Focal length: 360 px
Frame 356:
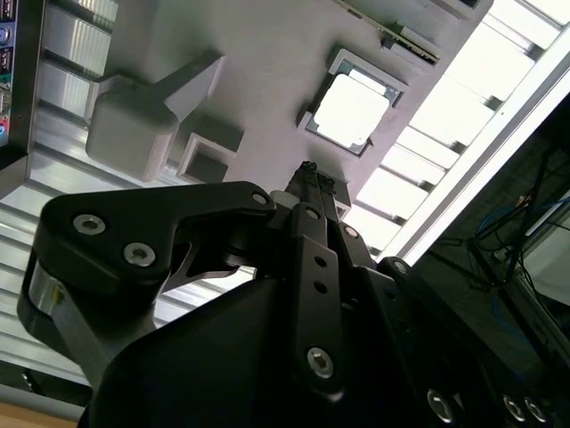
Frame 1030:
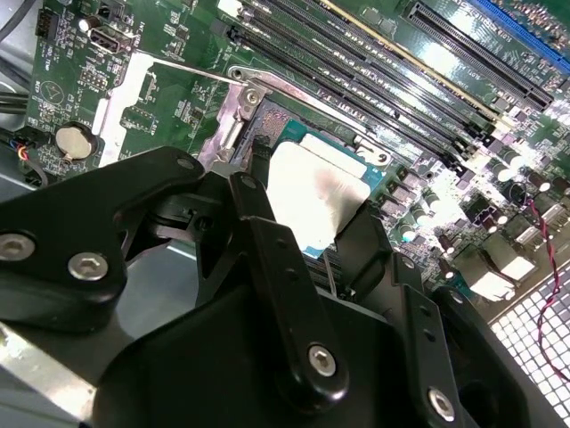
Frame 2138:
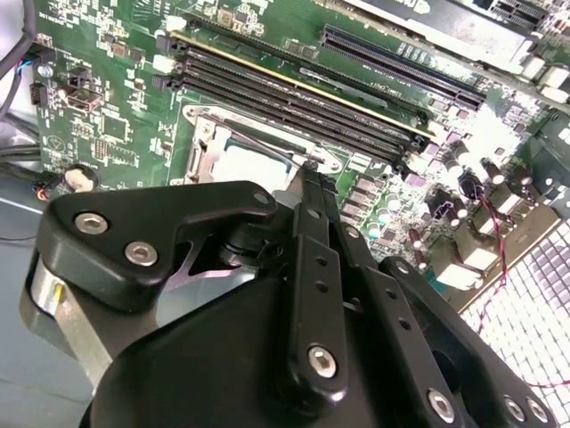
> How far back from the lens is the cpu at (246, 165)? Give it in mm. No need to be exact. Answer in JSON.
{"value_mm": 221}
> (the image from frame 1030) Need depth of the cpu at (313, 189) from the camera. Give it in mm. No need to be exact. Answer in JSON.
{"value_mm": 144}
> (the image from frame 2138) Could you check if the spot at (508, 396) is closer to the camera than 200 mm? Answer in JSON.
{"value": true}
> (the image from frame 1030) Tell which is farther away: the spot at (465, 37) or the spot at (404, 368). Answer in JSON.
{"value": "spot at (465, 37)"}
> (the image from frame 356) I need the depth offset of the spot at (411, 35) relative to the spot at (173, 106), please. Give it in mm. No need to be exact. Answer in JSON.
{"value_mm": 48}
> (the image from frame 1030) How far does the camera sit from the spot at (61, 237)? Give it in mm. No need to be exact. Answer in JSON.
{"value_mm": 64}
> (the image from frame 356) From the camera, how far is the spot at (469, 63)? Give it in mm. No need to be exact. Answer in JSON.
{"value_mm": 249}
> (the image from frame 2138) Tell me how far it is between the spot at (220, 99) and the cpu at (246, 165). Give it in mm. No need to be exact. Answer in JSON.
{"value_mm": 42}
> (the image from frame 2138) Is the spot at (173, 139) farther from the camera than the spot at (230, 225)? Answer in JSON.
{"value": true}
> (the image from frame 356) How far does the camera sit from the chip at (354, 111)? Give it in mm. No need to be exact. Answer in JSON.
{"value_mm": 249}
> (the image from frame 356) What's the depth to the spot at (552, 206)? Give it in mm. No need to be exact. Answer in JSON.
{"value_mm": 992}
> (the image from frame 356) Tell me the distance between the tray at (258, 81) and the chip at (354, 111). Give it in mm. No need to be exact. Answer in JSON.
{"value_mm": 72}
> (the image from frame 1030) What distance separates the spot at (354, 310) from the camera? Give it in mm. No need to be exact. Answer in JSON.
{"value_mm": 89}
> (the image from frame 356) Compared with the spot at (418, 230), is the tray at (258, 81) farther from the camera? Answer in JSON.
{"value": false}
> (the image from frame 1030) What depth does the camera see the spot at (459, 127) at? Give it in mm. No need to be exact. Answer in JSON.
{"value_mm": 193}
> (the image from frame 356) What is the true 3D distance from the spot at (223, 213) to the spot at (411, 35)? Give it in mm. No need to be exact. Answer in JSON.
{"value_mm": 184}
